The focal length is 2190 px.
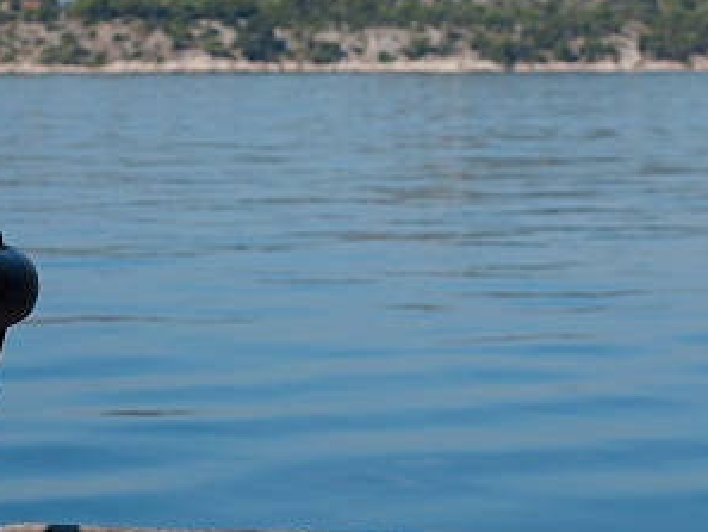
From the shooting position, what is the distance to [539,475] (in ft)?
46.4

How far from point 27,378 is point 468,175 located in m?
26.8

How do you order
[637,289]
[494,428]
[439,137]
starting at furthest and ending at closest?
1. [439,137]
2. [637,289]
3. [494,428]

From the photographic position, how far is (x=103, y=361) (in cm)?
1937

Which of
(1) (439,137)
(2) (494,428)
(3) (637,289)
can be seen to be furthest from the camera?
(1) (439,137)

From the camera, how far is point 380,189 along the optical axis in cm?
4000

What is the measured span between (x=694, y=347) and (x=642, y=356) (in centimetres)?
70

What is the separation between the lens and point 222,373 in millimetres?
18179

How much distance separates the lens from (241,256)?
27.6 meters

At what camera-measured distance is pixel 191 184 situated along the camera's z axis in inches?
1637

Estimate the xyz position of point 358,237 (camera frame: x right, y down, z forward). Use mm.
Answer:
(65, -394, 30254)

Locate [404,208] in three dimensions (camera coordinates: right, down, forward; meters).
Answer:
(0.81, -0.93, 35.54)

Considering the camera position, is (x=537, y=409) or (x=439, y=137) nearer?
(x=537, y=409)

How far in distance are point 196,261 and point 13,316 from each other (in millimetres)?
22656

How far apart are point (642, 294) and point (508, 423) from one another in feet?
26.8

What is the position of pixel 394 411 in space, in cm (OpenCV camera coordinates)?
(30, 109, 1645)

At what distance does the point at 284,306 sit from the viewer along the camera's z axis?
22491 millimetres

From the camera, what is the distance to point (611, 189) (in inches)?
1590

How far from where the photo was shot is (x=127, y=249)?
28932 mm

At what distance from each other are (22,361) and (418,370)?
3.73 metres

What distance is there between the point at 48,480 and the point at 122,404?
2741mm

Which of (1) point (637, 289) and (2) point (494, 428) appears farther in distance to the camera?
(1) point (637, 289)
